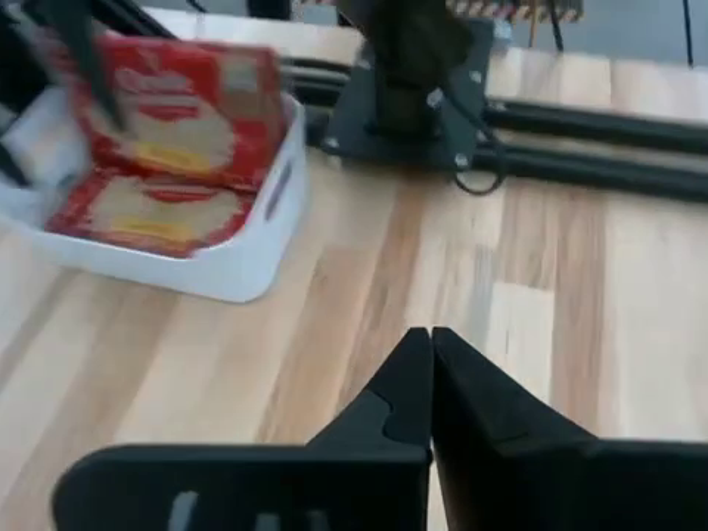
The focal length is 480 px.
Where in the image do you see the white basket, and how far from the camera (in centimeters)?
(219, 254), 29.6 centimeters

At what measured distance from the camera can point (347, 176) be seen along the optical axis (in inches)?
15.79

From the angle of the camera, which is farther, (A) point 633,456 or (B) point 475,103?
(B) point 475,103

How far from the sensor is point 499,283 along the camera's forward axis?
33.3 cm

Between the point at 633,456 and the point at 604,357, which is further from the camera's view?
the point at 604,357

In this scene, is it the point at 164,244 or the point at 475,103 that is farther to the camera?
the point at 475,103

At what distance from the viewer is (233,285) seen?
12.84 inches

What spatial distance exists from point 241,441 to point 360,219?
7.14 inches

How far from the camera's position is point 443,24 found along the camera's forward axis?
0.318 metres

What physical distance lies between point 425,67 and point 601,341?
224mm

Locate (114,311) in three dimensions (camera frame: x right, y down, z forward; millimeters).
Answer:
(-171, 33, 351)

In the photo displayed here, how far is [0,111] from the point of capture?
46.1 cm

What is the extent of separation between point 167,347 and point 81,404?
0.201ft

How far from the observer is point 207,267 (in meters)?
0.310

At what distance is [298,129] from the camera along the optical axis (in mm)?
331

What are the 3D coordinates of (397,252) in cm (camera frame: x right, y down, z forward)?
(3.3, -0.9, 35.5)

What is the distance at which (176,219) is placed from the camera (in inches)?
14.12

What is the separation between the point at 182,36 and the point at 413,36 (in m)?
0.307
